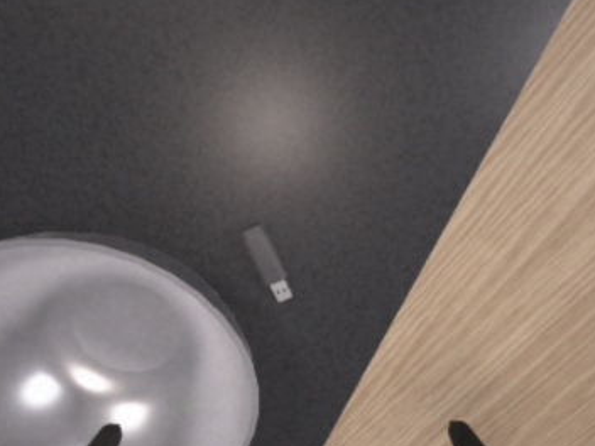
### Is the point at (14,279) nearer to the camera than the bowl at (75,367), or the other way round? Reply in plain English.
Should be the point at (14,279).

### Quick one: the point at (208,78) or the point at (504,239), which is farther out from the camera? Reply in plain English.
The point at (504,239).

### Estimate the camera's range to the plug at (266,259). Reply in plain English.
About 19.7 cm.

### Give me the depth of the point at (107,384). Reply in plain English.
22.2 cm from the camera.

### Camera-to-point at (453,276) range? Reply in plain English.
21.9 cm, roughly.

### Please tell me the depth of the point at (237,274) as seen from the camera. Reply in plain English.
I'd estimate 21.1 cm.

